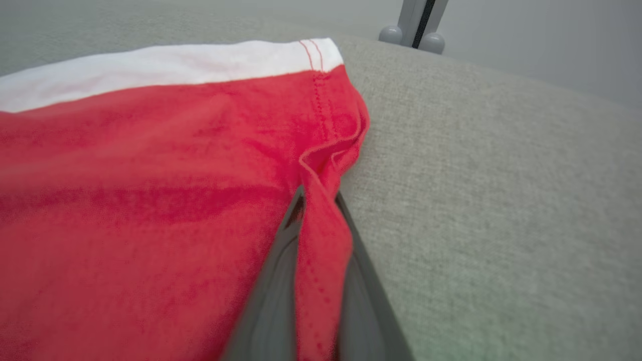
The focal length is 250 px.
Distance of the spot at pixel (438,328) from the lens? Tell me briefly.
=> 71 mm.
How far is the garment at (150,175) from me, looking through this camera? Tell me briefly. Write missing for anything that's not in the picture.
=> 85 mm from the camera.
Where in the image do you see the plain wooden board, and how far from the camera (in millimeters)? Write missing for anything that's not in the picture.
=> missing
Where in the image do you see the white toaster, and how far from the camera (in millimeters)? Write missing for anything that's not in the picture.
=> missing
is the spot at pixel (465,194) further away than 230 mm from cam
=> no
